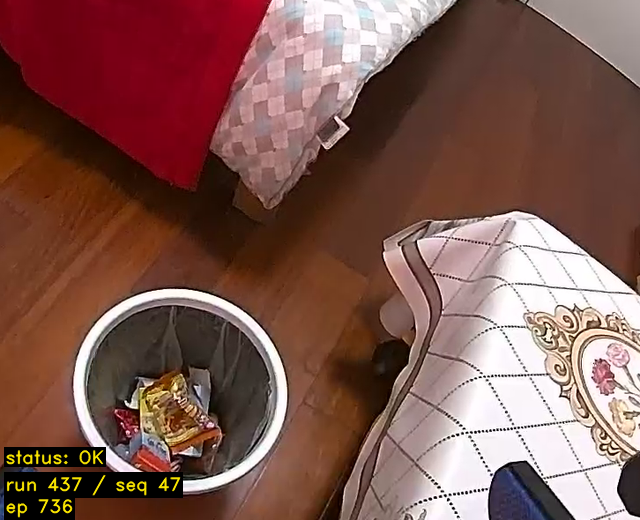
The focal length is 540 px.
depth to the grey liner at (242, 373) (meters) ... 0.676
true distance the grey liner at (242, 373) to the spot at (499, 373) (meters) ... 0.326
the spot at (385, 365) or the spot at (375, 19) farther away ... spot at (385, 365)
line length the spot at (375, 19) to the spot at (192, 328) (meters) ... 0.507
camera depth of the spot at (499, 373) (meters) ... 0.512
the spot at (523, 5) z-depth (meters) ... 2.284
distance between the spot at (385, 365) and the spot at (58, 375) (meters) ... 0.554
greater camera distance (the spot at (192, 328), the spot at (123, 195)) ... spot at (123, 195)
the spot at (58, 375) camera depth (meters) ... 0.768
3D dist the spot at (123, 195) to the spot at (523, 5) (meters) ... 2.193
